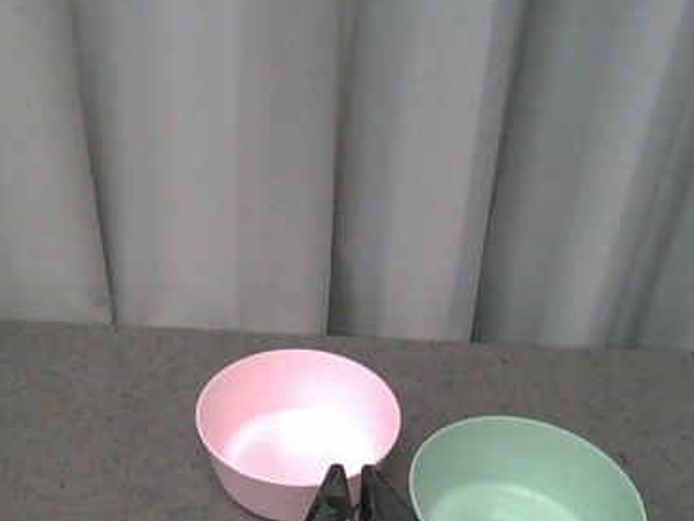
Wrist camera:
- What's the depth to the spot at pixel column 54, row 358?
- 0.548 m.
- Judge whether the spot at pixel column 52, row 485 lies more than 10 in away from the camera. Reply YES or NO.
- YES.
